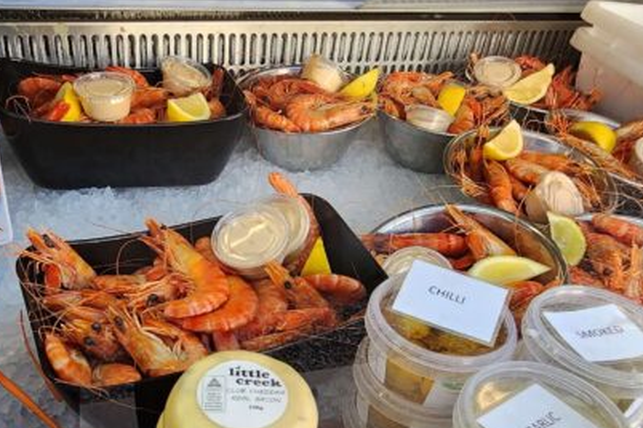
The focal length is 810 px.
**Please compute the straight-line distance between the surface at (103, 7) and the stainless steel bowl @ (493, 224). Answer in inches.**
14 in or so.

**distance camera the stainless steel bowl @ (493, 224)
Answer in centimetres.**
Roughly 60 cm.

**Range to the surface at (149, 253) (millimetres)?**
Estimated at 550 mm.

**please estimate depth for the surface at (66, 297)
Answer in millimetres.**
495 mm or so.

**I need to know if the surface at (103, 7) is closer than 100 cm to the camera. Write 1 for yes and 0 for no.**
1

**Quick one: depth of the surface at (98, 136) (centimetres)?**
The camera is 59 cm from the surface at (98, 136).

